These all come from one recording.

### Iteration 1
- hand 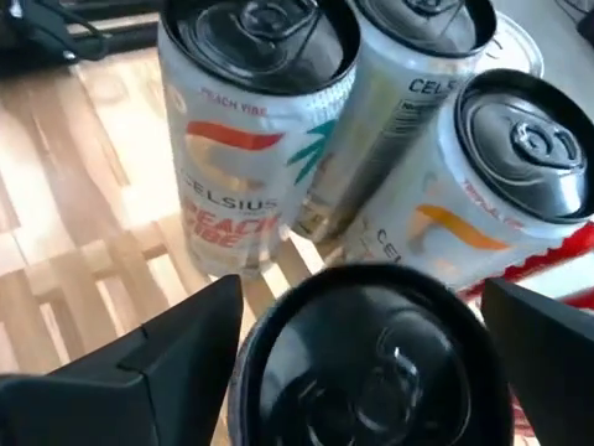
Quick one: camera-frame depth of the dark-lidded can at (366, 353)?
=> Roughly 81 mm.
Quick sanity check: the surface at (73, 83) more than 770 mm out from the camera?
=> No.
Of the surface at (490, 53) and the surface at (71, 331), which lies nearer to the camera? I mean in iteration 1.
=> The surface at (490, 53).

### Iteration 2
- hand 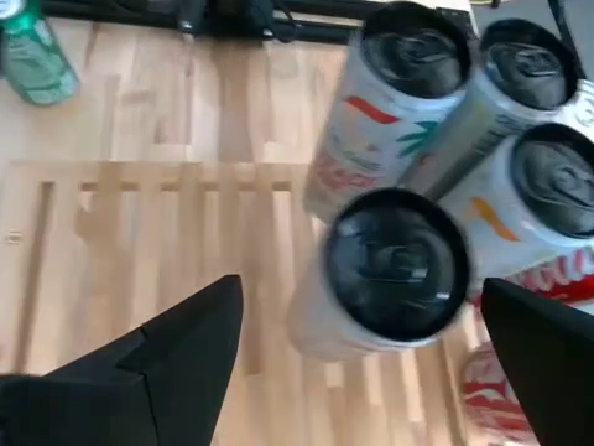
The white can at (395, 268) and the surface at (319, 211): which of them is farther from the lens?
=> The surface at (319, 211).
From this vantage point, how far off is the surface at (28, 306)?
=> Roughly 262 mm.
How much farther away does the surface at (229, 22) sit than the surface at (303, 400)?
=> Roughly 295 mm.
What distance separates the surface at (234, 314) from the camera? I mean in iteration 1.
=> Roughly 96 mm.
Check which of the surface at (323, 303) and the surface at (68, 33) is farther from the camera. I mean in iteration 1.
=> The surface at (68, 33).
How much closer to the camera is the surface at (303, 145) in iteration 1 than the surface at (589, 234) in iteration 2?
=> 29 mm.
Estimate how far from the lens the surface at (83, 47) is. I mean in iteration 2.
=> Roughly 532 mm.
